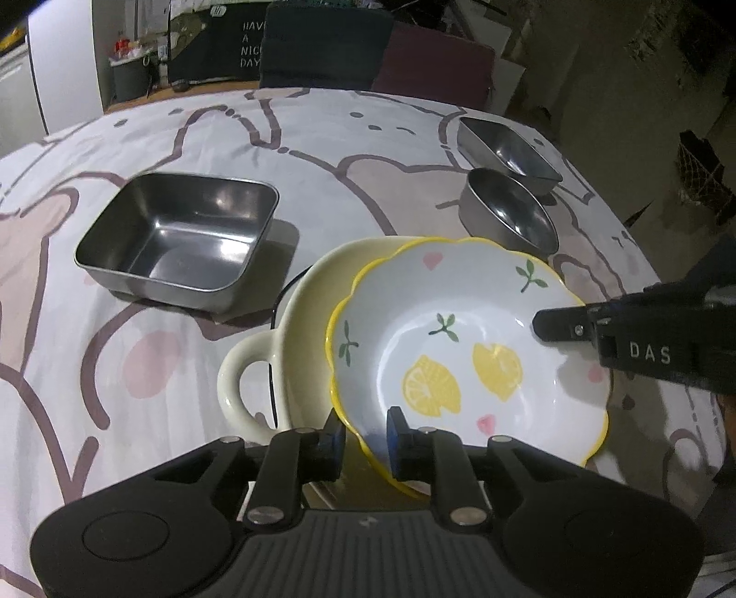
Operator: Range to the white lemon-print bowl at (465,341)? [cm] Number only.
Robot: 19.7
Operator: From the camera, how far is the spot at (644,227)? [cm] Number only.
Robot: 171.1
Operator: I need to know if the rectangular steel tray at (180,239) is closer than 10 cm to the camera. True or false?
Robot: False.
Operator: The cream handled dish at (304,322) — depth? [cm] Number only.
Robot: 15.9
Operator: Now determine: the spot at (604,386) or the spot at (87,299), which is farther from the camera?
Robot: spot at (87,299)
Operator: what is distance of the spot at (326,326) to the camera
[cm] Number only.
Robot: 16.6
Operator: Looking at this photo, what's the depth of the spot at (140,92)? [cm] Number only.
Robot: 121.6
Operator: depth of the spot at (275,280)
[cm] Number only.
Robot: 23.9
